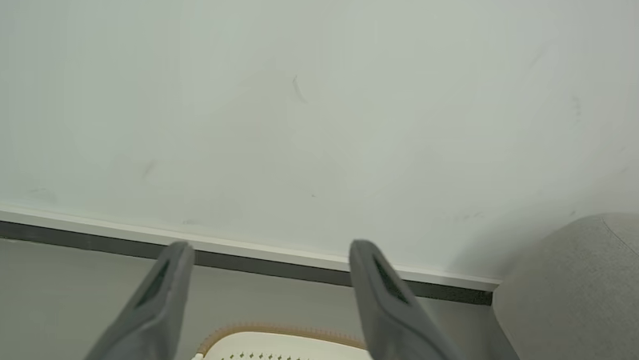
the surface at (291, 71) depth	57.5 cm
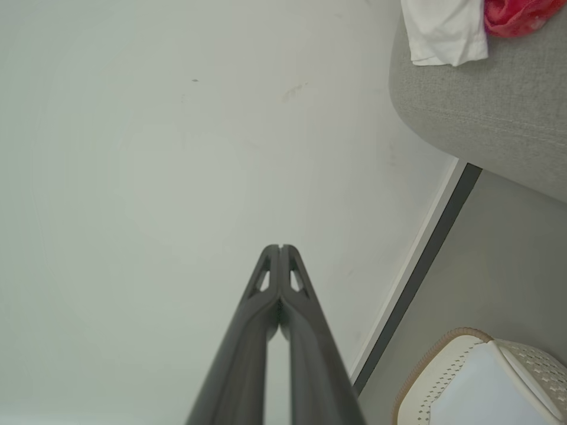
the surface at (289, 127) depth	54.2 cm
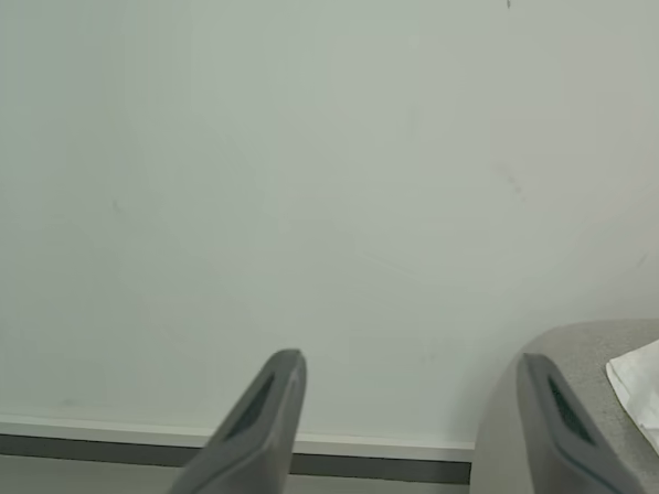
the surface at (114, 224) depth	66.6 cm
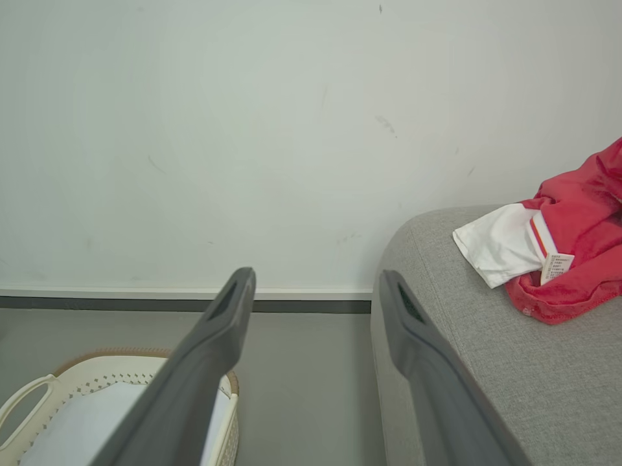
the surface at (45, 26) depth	50.9 cm
